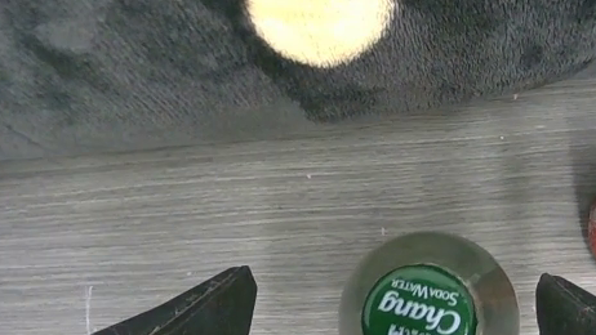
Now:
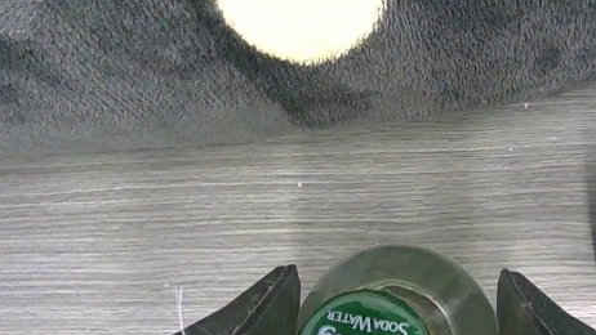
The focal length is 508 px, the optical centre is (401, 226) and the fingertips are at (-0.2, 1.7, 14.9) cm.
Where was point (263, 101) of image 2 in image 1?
[284, 99]
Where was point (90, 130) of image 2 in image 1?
[128, 130]
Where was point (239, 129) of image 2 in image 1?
[260, 125]
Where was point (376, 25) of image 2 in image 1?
[384, 31]
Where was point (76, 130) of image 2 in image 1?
[116, 131]
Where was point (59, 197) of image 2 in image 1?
[84, 196]
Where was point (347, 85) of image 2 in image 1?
[358, 83]
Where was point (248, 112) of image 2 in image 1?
[270, 110]
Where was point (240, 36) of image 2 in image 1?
[269, 45]
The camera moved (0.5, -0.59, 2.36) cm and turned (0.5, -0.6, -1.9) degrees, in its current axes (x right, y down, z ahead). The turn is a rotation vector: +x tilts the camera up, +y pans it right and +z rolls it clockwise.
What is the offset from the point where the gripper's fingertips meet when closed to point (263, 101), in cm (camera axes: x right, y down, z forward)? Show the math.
In image 1: (284, 99)
Lens distortion: small
Corrected for the turn = (284, 99) rotated by (-0.5, 0.6, 1.9) degrees = (294, 100)
Disparity in x = 294 - 263 = 31 px
Pixels from centre = 294 - 401 = -107 px
Depth = (focal length * move right - pixels from centre * move ahead) / disparity = (508 * 0.5 - (-107) * 2.36) / 31 = (254 - (-252.52)) / 31 = 506.52 / 31 = 16.3 cm
Right of the camera = (x - centre x) * depth / focal length = (263 - 401) * 16.3 / 508 = -4.4 cm
Down from the camera = (y - centre y) * depth / focal length = (101 - 226) * 16.3 / 508 = -4.0 cm
From the fingertips = (right, down, depth) - fingertips = (-4.4, -4.0, 16.3) - (-0.2, 1.7, 14.9) = (-4.2, -5.7, 1.4) cm
Between the fingers? no
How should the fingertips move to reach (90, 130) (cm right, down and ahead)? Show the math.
In image 1: (128, 130)
Lens distortion: small
Corrected for the turn = (128, 130) rotated by (-0.5, 0.6, 1.9) degrees = (138, 126)
Disparity in x = 138 - 90 = 48 px
Pixels from centre = 138 - 401 = -263 px
Depth = (focal length * move right - pixels from centre * move ahead) / disparity = (508 * 0.5 - (-263) * 2.36) / 48 = (254 - (-620.68)) / 48 = 874.68 / 48 = 18.2 cm
Right of the camera: about -11.3 cm
Down from the camera: about -3.5 cm
From the fingertips = (right, down, depth) - fingertips = (-11.3, -3.5, 18.2) - (-0.2, 1.7, 14.9) = (-11.1, -5.2, 3.3) cm
Between the fingers? no
